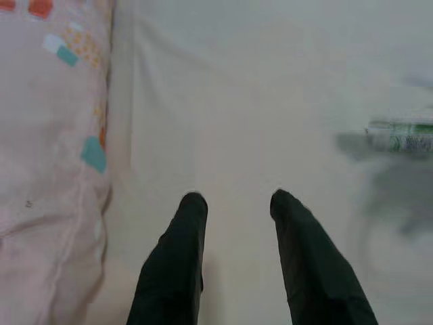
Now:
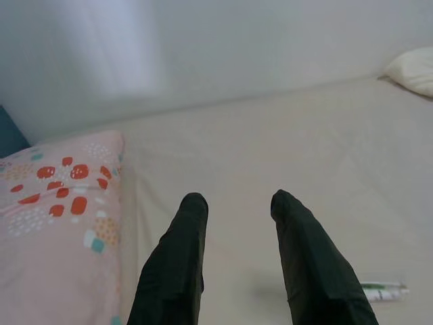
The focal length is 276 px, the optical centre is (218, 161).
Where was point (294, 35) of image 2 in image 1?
out of view
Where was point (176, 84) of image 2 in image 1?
out of view
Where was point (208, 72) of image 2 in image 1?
out of view
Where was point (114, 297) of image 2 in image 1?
[91, 120]
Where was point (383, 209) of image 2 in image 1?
out of view
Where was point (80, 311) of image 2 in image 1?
[29, 113]
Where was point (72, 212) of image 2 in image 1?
[30, 12]
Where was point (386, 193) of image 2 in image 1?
out of view
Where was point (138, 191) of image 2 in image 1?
[136, 35]
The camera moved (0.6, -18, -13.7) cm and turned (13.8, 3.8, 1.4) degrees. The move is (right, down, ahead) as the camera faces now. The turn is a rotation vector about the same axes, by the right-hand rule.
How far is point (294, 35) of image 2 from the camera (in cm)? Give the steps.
In image 1: out of view, so can't triangulate
Estimated depth ≈ 87.8 cm
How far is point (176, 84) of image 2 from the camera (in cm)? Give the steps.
In image 1: out of view, so can't triangulate
Estimated depth ≈ 91.8 cm
